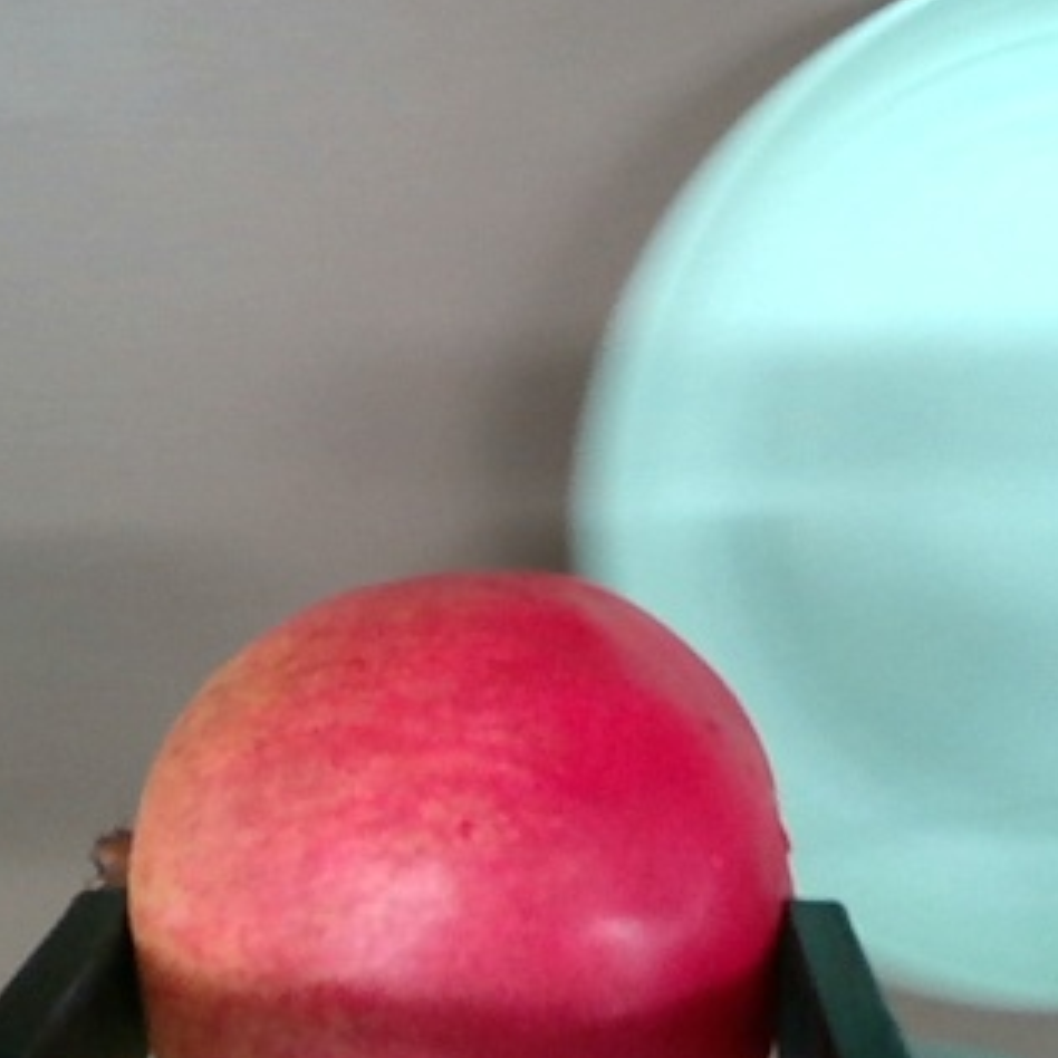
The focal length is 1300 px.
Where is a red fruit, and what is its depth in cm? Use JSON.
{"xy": [457, 885], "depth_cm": 12.3}
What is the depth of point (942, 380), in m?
0.278
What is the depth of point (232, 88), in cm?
26.6
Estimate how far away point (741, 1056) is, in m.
0.134
